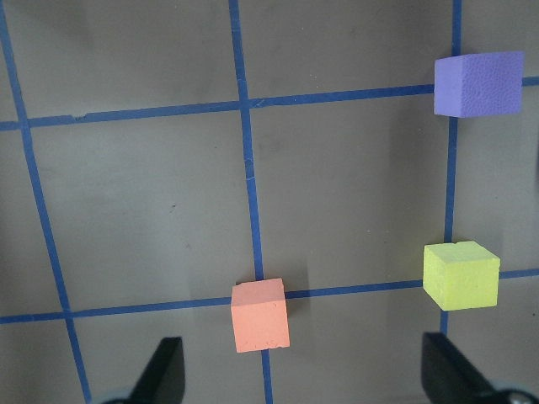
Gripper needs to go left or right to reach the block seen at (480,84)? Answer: Right
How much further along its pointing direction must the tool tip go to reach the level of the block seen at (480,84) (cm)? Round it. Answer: Roughly 23 centimeters
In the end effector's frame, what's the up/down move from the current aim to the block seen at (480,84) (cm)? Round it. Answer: 15 centimeters up
